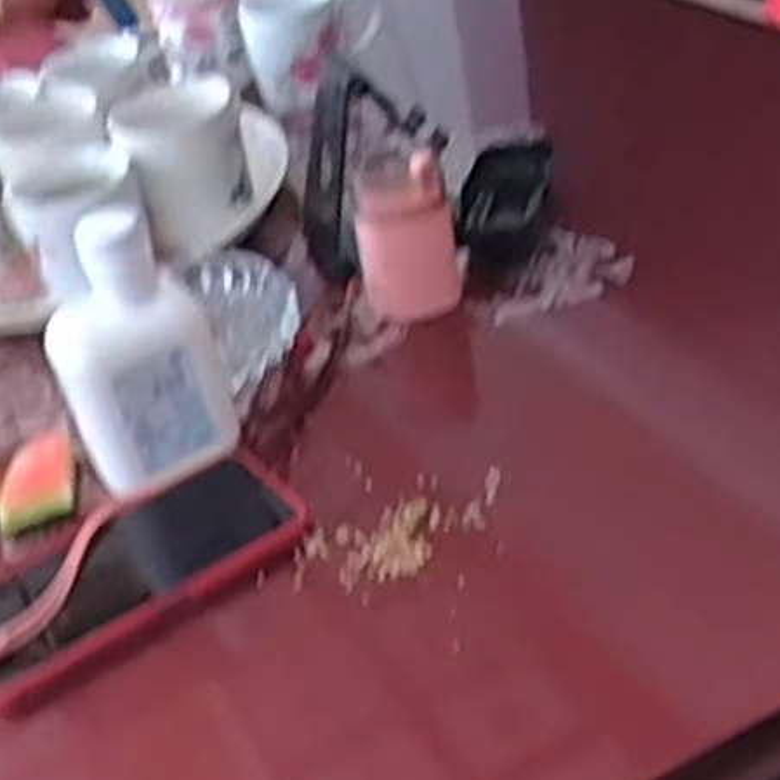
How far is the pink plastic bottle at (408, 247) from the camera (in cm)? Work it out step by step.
Endpoints: (390, 153), (421, 323)
Actual size ≈ 9.9 cm
Apparent size = √((421 - 390)² + (323 - 153)²) = 173 px
Focal length ≈ 1200 px
Depth = focal length · actual size / apparent size = 1200 · 9.9 / 173 = 68.7 cm
